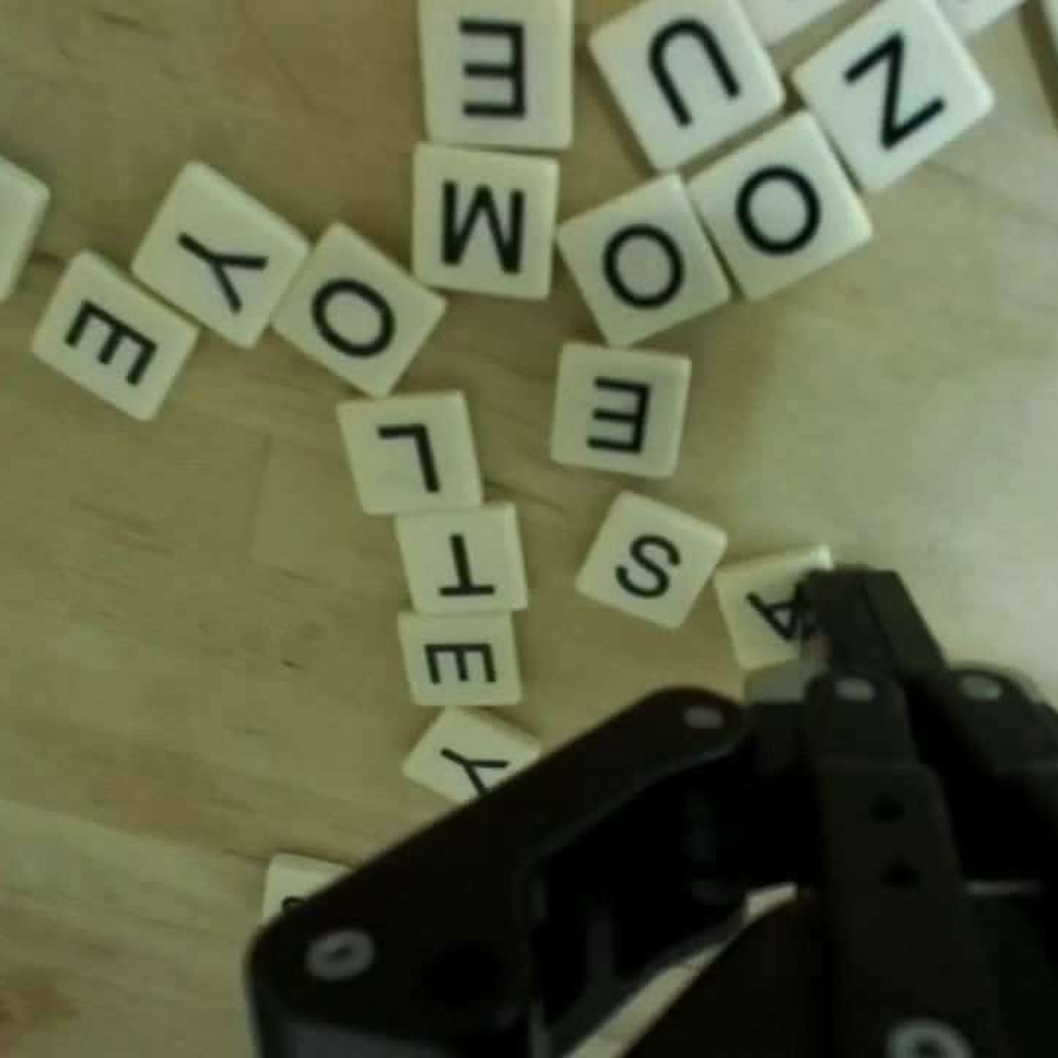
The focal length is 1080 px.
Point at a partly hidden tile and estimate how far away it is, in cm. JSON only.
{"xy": [635, 247], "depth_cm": 14.5}
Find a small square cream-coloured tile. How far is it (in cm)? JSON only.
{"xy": [112, 340], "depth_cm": 15.4}
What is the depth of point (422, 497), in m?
0.165
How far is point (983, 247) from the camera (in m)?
0.147
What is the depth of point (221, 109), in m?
0.142
